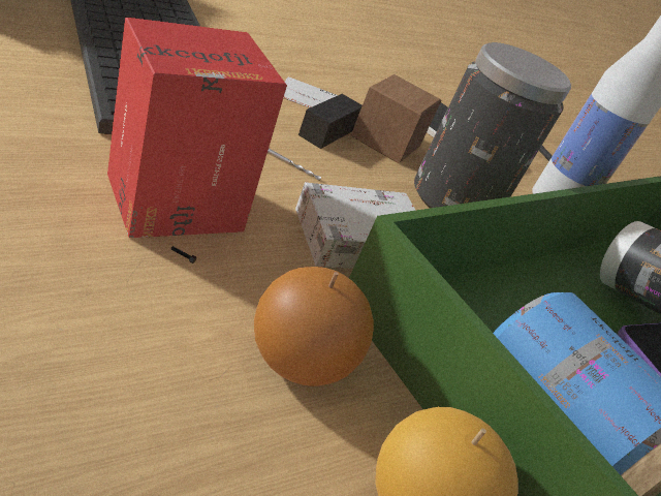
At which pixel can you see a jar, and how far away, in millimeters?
(492,127), 506 millimeters

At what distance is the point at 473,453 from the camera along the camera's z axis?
11.41 inches

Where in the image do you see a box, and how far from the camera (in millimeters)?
(190, 128), 382 millimeters

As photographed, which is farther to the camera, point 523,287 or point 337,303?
point 523,287

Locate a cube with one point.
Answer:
[395, 118]

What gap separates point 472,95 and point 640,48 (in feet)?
0.591

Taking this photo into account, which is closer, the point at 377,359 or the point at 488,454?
the point at 488,454

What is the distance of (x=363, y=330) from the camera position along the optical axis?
34.6 cm

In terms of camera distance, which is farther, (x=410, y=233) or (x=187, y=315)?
(x=410, y=233)

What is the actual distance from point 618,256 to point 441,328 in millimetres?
242

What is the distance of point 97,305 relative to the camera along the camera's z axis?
369 millimetres

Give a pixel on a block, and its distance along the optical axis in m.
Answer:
[329,120], 0.581 m

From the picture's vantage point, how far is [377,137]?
61.8 centimetres

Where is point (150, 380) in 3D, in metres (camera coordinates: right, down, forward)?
(-0.098, 0.072, 0.341)

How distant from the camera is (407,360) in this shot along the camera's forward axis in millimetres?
393

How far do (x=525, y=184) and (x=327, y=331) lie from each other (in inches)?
16.44

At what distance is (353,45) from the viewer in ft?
2.730

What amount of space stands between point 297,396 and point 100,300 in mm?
131

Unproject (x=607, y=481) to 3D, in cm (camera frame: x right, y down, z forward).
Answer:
(12.9, 10.8, 29.0)

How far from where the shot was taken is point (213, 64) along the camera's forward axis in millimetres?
379

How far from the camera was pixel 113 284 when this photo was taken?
385 mm
